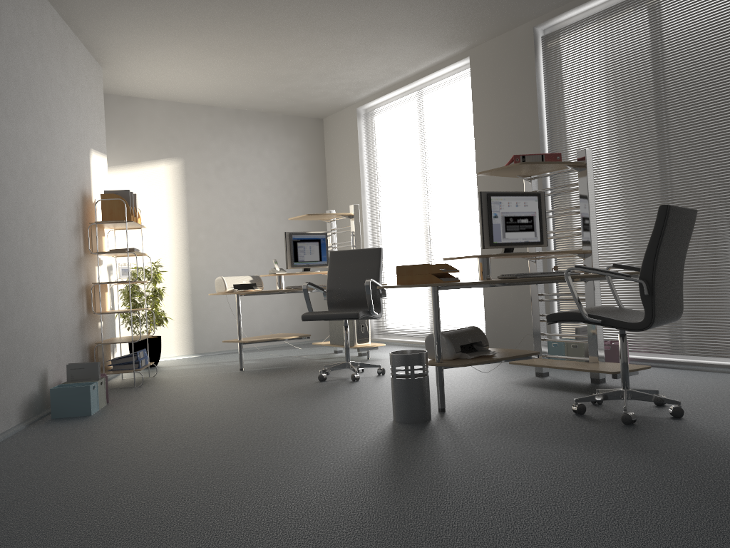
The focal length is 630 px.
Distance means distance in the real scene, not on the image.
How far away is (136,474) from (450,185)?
476 cm

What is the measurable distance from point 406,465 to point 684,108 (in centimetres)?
354

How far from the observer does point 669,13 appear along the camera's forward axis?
4658mm

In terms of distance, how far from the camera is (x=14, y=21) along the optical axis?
4.07 meters

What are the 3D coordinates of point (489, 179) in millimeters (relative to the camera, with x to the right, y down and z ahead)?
(1200, -911, 6098)

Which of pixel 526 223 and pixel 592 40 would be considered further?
pixel 592 40

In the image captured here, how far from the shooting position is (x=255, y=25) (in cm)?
538

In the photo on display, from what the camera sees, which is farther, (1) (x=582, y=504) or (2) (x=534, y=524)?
(1) (x=582, y=504)

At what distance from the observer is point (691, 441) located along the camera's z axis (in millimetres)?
2721

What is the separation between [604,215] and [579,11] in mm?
1744

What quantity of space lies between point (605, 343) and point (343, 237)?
4.12m

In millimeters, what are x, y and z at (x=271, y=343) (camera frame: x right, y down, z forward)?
(-1182, 877, 7974)

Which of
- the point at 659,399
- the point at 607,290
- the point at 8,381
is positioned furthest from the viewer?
the point at 607,290

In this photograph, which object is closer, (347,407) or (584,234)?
(347,407)

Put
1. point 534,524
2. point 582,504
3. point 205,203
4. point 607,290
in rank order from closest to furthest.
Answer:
point 534,524 → point 582,504 → point 607,290 → point 205,203

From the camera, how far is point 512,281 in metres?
3.42

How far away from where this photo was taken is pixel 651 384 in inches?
160

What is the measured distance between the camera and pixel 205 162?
7.58 m

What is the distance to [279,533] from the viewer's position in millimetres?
1964

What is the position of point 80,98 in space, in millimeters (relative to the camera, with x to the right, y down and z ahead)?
(-2433, -1495, 5401)

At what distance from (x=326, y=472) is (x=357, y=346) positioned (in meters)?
3.59

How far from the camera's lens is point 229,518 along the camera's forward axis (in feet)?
6.94

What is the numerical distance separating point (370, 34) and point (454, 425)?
3861 mm
